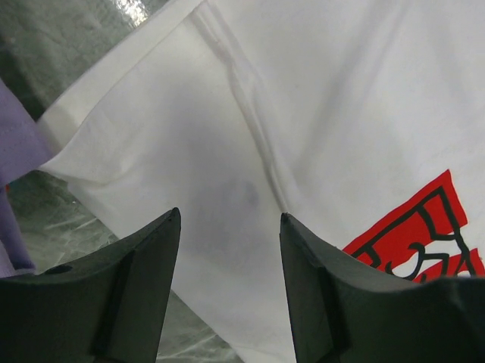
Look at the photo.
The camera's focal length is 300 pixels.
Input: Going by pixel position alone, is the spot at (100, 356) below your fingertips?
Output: Yes.
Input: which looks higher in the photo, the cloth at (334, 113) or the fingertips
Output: The cloth at (334, 113) is higher in the photo.
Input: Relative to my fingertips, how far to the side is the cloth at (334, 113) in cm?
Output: Roughly 7.0 cm right.
